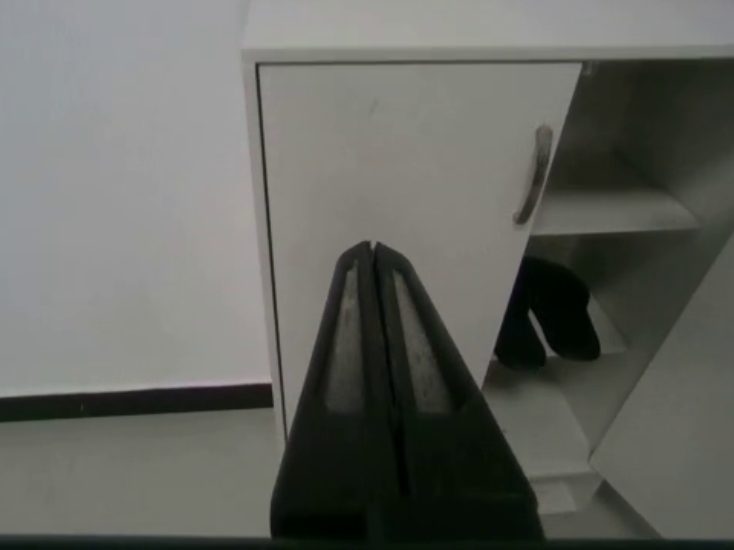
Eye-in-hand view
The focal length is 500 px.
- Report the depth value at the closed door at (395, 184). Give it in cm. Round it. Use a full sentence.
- The closed door at (395, 184) lies at roughly 44 cm from the camera.
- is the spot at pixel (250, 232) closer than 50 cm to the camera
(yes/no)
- no
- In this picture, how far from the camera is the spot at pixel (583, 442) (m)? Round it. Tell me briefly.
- The spot at pixel (583, 442) sits 0.91 m from the camera.
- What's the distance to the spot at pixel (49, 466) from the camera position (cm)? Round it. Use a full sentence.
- The spot at pixel (49, 466) lies at roughly 94 cm from the camera.
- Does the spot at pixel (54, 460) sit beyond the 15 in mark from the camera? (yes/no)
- yes
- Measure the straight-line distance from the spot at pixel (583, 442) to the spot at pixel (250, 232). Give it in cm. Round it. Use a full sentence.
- As the crow flies, the spot at pixel (583, 442) to the spot at pixel (250, 232) is 69 cm.
